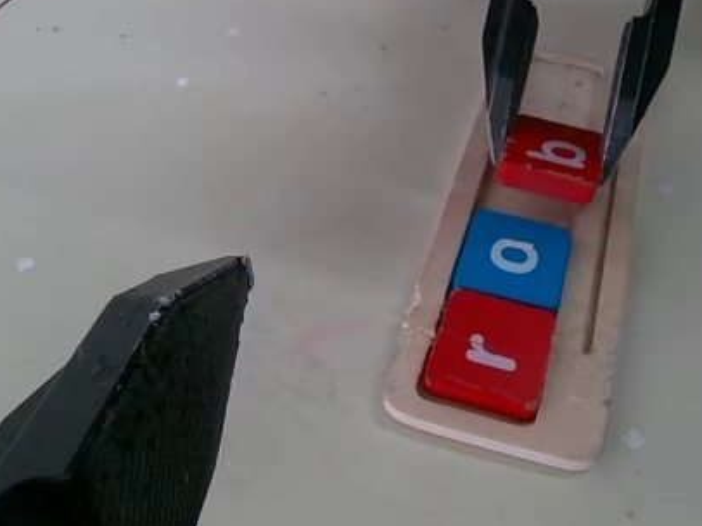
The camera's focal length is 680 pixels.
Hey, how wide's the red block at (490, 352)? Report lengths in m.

roughly 0.030 meters

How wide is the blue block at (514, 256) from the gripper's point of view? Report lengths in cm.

roughly 3.0 centimeters

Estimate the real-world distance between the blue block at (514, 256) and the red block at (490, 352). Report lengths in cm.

roughly 3.3 centimeters

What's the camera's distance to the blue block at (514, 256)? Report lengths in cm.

roughly 19.9 centimeters

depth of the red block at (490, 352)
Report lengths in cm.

roughly 17.9 centimeters

